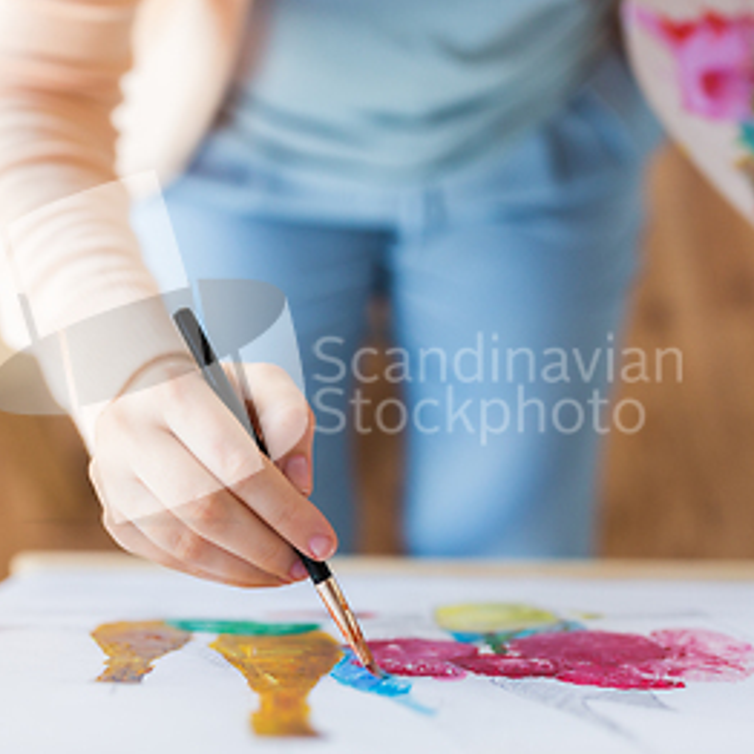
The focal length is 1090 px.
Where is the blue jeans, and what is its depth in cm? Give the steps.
Pixel: (453, 312)
Opposite edges: (217, 133), (602, 438)
Apparent size = sqrt((602 - 217)^2 + (438 - 133)^2) = 491 px
Actual size: about 35.9 cm
Distance from the camera = focal length * actual size / apparent size = 1090 * 35.9 / 491 = 79.7 cm
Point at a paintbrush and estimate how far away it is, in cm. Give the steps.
Pixel: (257, 435)
Opposite edges: (185, 309), (372, 671)
Apparent size = sqrt((372 - 185)^2 + (671 - 309)^2) = 407 px
Actual size: about 16.5 cm
Distance from the camera = focal length * actual size / apparent size = 1090 * 16.5 / 407 = 44.2 cm
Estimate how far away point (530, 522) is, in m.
0.86
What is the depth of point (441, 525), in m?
0.89
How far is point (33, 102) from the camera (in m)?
0.56
